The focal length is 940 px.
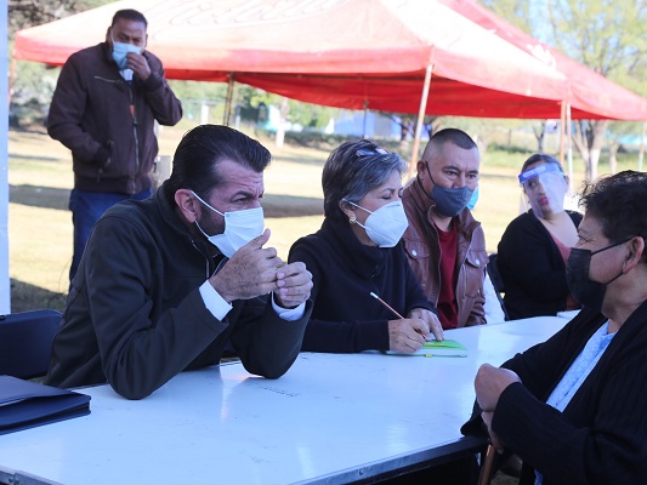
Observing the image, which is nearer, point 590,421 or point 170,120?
point 590,421

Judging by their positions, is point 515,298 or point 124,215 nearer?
point 124,215

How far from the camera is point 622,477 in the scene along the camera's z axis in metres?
1.92

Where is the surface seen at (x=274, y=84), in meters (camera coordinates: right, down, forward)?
(-0.62, -2.02, 12.00)

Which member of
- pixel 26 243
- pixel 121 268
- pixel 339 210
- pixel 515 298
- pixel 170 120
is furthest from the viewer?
pixel 26 243

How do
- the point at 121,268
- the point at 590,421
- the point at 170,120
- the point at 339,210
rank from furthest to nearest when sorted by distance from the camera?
1. the point at 170,120
2. the point at 339,210
3. the point at 121,268
4. the point at 590,421

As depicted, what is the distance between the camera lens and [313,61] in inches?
354

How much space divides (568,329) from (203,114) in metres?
40.9

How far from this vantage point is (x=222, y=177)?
2.73 m

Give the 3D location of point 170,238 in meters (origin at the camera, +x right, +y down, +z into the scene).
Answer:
(-0.44, -0.01, 2.69)

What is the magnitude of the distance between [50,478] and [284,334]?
1.05 metres

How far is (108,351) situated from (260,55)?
7.14 m

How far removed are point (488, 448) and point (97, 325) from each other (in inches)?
41.9

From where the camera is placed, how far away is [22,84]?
4181cm

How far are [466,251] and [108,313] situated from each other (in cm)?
222

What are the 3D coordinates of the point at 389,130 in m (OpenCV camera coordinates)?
(3.37, -5.77, 48.44)

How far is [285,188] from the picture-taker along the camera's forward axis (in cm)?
2293

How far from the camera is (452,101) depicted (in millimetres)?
12016

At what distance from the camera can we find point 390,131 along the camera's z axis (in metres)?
48.3

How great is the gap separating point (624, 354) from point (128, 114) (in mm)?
4643

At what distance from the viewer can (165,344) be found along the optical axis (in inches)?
94.7

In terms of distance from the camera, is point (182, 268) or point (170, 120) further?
point (170, 120)

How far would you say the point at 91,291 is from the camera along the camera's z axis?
2.53m
